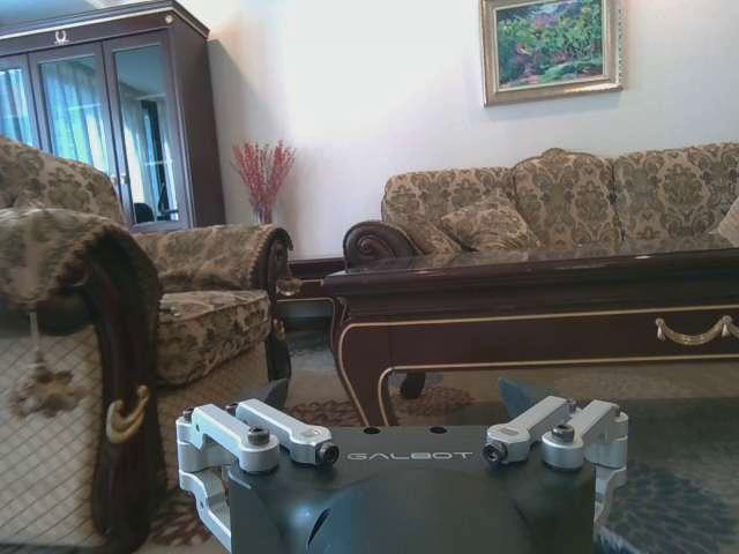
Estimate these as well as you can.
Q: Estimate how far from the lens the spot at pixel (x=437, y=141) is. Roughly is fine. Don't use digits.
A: two hundred eighty-seven centimetres
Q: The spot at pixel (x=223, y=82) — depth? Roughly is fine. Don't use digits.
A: three hundred six centimetres
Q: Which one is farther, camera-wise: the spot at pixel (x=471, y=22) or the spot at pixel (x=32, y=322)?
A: the spot at pixel (x=471, y=22)
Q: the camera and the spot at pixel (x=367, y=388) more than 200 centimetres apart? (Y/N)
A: N
